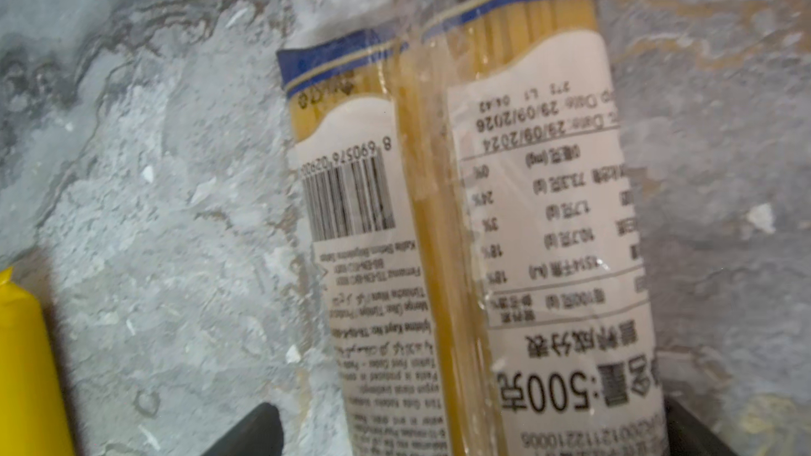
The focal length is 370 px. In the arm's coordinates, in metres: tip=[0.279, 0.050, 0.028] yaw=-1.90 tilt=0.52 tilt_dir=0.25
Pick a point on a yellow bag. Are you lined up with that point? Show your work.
Yellow bag: at (32, 434)
Spot straight below the gripper: (470, 388)
Offset right in the image: about -0.173 m
Offset up in the image: about -0.034 m
Image right, in the arm's axes = (cos(yaw), sin(yaw)) = (cos(-1.90), sin(-1.90)) = (-0.323, -0.946)
Image up, in the arm's axes = (-sin(yaw), cos(yaw)) = (0.946, -0.323)
Move = offset right * image right + offset up * image up = -0.173 * (-0.323, -0.946) + (-0.034) * (0.946, -0.323) = (0.024, 0.175) m
New position = tip + move = (0.279, 0.050) + (0.024, 0.175) = (0.303, 0.225) m
Distance to move = sqrt(0.024^2 + 0.175^2) = 0.177 m
Lined up (within 0.02 m)? 0.177 >= 0.02, so no
